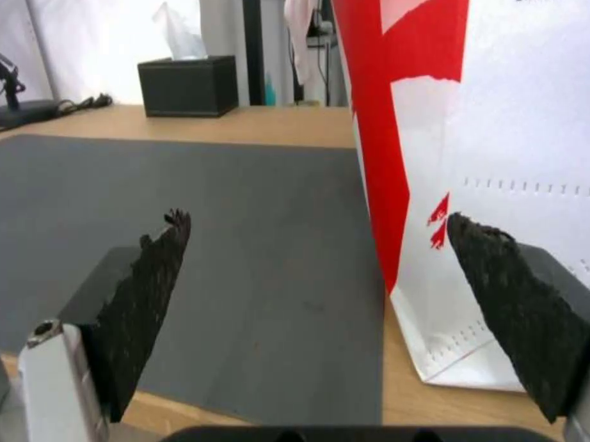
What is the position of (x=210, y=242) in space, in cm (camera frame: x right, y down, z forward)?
(-9.1, 1.7, 33.2)

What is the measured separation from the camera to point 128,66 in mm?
891

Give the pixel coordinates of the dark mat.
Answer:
[178,205]

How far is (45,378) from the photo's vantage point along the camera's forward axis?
0.206 feet

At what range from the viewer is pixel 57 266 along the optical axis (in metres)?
0.31

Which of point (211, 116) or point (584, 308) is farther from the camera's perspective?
point (211, 116)

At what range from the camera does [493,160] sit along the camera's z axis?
16.1 centimetres

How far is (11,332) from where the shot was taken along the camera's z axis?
0.25 m

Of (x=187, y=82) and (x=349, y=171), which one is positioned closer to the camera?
(x=349, y=171)

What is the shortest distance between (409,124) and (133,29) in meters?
0.91

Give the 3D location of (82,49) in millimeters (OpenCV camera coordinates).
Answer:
(-629, -380, 911)

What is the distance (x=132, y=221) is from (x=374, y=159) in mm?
300

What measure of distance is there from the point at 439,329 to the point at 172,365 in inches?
7.38

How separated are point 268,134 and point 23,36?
32.65 inches

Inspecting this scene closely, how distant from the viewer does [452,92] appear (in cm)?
15.7

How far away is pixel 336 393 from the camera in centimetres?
19.8

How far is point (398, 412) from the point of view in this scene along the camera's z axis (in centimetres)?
19.1

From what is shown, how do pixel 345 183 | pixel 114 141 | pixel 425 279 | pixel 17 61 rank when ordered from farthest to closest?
pixel 17 61 → pixel 114 141 → pixel 345 183 → pixel 425 279
